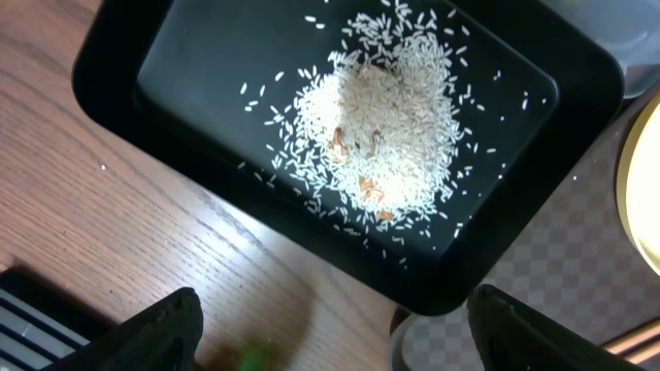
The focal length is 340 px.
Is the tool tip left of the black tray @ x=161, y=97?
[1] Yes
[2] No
2
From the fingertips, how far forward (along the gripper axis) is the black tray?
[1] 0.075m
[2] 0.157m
2
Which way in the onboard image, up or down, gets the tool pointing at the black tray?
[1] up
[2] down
1
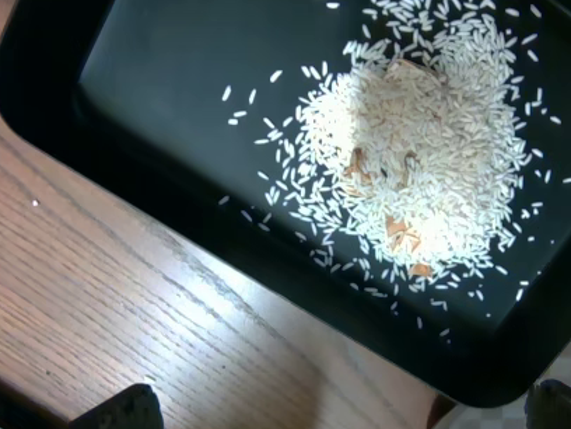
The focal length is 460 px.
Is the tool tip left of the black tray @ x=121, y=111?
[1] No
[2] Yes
1
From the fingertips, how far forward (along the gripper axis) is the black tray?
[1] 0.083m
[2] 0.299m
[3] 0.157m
3
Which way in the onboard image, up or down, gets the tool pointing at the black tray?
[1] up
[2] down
1
